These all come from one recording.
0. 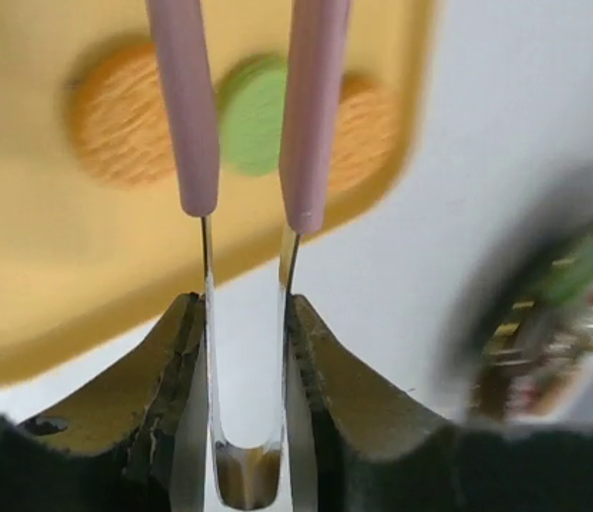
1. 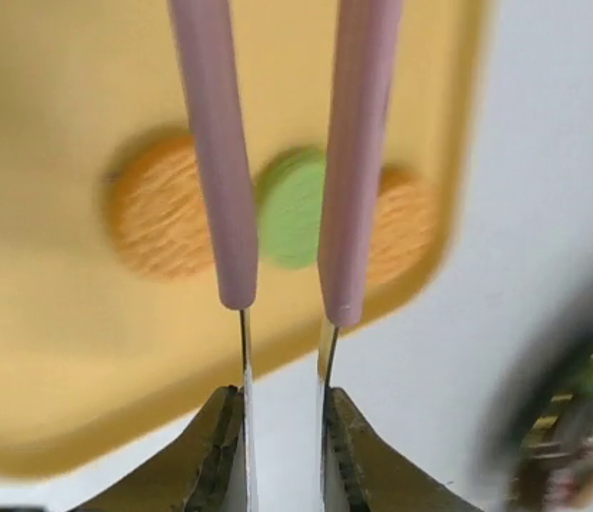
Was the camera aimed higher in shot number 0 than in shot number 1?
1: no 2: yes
1
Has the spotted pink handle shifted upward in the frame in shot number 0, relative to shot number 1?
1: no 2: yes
2
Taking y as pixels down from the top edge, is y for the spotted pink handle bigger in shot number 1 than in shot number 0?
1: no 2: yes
2
